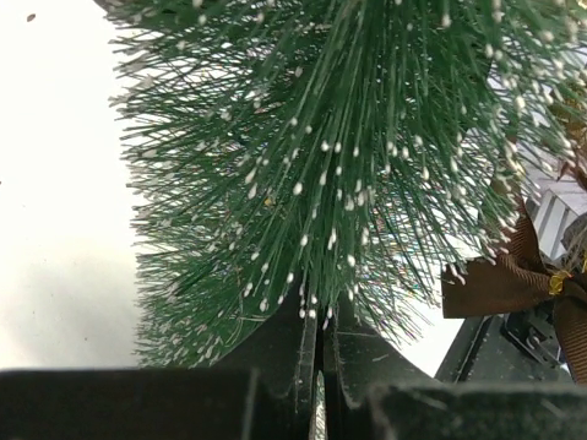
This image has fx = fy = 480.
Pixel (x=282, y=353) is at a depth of 0.085 metres.
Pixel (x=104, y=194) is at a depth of 0.380 metres.
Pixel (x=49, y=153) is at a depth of 0.379 metres.
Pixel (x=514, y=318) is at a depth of 0.516 metres.
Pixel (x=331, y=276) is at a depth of 0.107 metres.
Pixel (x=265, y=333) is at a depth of 0.095 metres.
